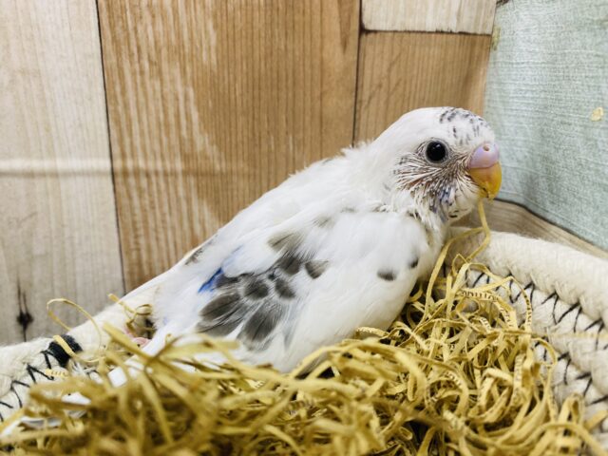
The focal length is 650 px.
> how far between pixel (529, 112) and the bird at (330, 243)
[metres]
0.074 m
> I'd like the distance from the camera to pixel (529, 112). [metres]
0.188 m
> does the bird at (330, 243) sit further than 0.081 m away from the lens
Yes
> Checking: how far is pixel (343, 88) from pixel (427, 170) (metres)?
0.047 m
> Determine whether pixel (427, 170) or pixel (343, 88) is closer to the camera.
Pixel (427, 170)
